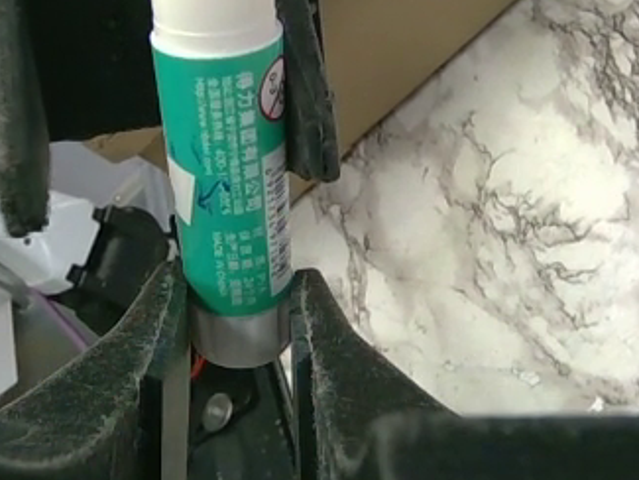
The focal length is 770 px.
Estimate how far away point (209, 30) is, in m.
0.104
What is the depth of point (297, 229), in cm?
63.9
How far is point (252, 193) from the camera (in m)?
0.119
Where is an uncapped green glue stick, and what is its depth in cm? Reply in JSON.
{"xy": [223, 158], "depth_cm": 11.5}
